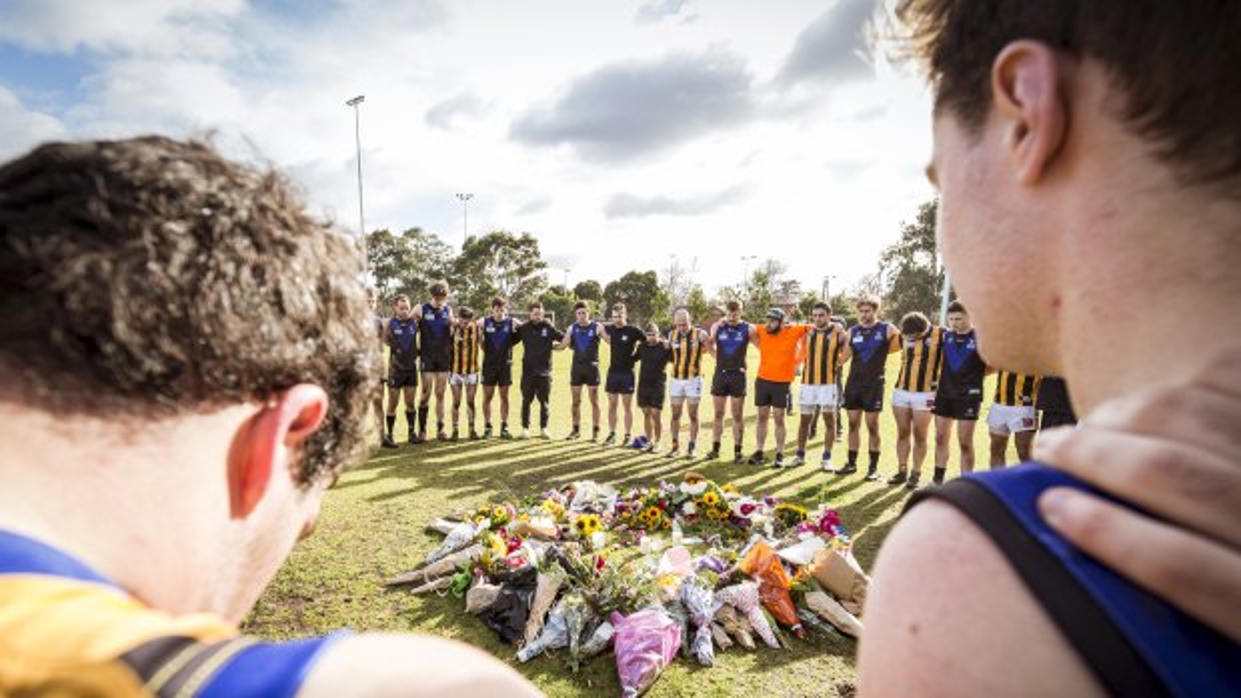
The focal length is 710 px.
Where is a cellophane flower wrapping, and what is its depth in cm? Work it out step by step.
Location: (771, 585)
Opposite edges: (753, 547), (795, 633)
Size in the image = sqrt((795 - 753)^2 + (633 - 547)^2) = 96 px
Actual size: about 53.5 cm
Distance from the camera = focal length * actual size / size in the image = 710 * 53.5 / 96 = 395.7 cm
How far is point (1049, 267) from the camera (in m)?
1.530
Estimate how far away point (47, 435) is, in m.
1.490
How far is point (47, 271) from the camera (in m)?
1.510
